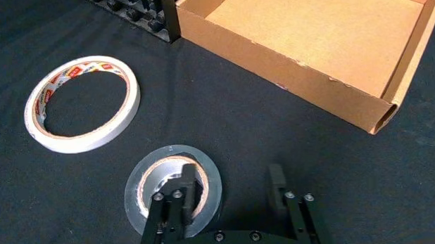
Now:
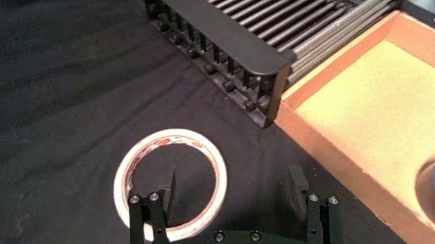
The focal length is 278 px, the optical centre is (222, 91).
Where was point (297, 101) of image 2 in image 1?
[198, 12]
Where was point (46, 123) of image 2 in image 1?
out of view
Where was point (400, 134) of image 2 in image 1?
[294, 23]
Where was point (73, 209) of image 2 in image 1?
out of view
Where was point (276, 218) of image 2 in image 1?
[189, 107]
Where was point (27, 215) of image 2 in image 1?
out of view
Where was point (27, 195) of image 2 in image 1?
out of view
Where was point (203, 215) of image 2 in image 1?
[116, 116]
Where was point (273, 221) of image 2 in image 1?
[186, 110]
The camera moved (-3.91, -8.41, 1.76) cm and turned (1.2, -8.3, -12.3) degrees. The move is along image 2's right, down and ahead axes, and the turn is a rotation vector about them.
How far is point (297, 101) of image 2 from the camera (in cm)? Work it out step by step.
Match in image 1: (198, 12)
Lens distortion: small
Without the rotation = (198, 12) rotated by (-1.2, 8.3, 12.3) degrees = (255, 19)
Disparity in y = 19 - 101 = -82 px
Pixels from centre = 19 - 91 = -72 px
Depth = (focal length × move down - pixels from centre × move ahead) / disparity = (278 × (-8.41) - (-72) × 1.76) / (-82) = (-2337.98 - (-126.72)) / (-82) = -2211.26 / (-82) = 27.0 cm
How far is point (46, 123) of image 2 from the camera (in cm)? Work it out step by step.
Match in image 1: out of view, so can't triangulate
Estimated depth ≈ 27.6 cm
